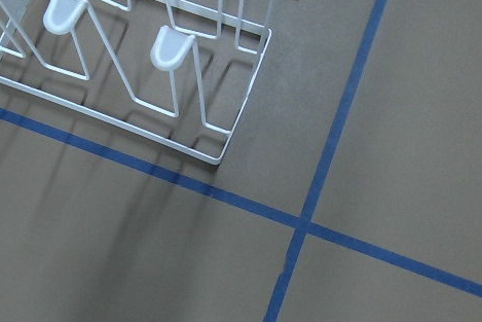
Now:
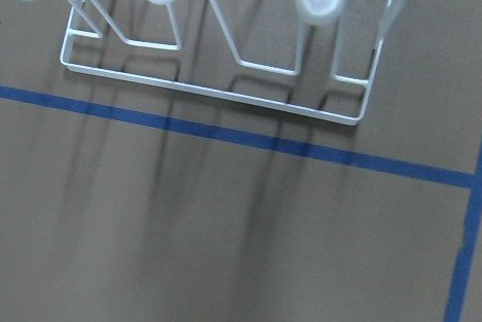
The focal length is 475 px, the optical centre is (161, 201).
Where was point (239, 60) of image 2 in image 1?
[133, 97]
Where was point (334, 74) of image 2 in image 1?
[204, 121]
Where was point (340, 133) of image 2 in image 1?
[205, 169]
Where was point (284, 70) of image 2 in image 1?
[167, 111]
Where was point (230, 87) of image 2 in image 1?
[125, 118]
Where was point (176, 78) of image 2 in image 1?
[82, 103]
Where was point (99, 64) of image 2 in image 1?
[19, 79]
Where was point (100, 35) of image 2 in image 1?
[23, 55]
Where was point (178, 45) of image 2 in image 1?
[86, 76]
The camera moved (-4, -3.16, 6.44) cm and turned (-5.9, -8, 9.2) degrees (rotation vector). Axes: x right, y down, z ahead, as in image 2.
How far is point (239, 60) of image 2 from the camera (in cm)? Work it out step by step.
In image 1: (133, 97)
Lens distortion: small
With the camera's turn undone = (133, 97) rotated by (5.9, 8, -9.2) degrees = (179, 45)
Disparity in x = 179 - 239 = -60 px
Pixels from centre = 179 - 161 = 18 px
Depth = (focal length × move right - pixels from centre × move ahead) / disparity = (475 × (-4) - 18 × 6.44) / (-60) = (-1900 - 115.92) / (-60) = -2015.92 / (-60) = 33.6 cm
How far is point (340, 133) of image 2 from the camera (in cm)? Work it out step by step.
In image 1: (205, 169)
Lens distortion: small
With the camera's turn undone = (205, 169) rotated by (5.9, 8, -9.2) degrees = (264, 106)
Disparity in x = 264 - 340 = -76 px
Pixels from centre = 264 - 161 = 103 px
Depth = (focal length × move right - pixels from centre × move ahead) / disparity = (475 × (-4) - 103 × 6.44) / (-76) = (-1900 - 663.32) / (-76) = -2563.32 / (-76) = 33.7 cm
